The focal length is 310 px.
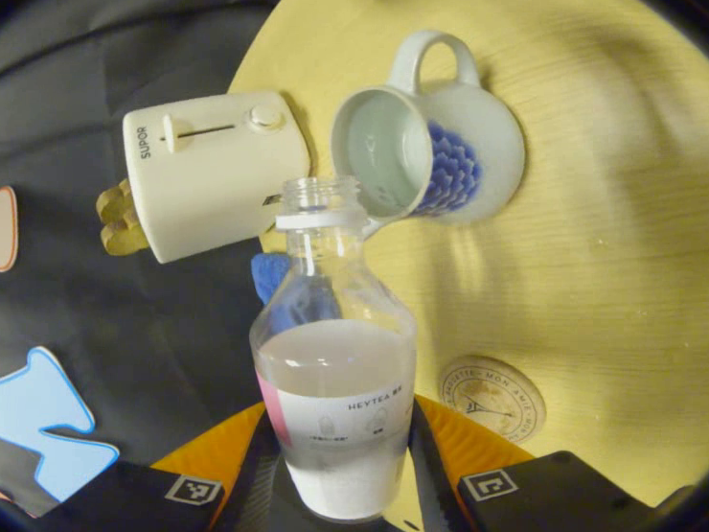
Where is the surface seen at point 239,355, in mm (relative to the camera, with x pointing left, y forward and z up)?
(180, 436, -159)

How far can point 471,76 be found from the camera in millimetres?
134

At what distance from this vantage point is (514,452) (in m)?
0.074

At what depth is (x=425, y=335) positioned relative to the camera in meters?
0.278

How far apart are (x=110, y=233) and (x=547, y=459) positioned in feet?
1.266

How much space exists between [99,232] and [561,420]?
61.0cm

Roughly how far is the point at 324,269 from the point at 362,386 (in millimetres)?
43

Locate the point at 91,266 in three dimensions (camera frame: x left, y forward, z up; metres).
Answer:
(0.385, 0.328, 0.001)

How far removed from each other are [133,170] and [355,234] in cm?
23.0

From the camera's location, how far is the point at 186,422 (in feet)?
1.208

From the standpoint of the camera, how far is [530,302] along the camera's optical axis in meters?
0.186

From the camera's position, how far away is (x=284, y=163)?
0.932ft

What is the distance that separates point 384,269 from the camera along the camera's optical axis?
0.973ft

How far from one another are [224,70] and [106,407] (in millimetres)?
642

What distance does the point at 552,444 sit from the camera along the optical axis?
18.3 cm

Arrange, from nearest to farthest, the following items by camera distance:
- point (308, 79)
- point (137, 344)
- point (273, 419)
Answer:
point (273, 419), point (308, 79), point (137, 344)

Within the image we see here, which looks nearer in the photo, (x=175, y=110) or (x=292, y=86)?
(x=175, y=110)

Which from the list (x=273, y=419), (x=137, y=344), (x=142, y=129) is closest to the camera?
(x=273, y=419)

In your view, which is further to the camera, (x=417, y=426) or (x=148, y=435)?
(x=148, y=435)

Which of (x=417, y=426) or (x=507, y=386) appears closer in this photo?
(x=417, y=426)

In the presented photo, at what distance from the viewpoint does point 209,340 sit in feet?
1.358

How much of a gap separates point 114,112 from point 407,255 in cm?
47.2

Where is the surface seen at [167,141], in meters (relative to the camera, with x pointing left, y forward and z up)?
(0.166, 0.216, 0.129)
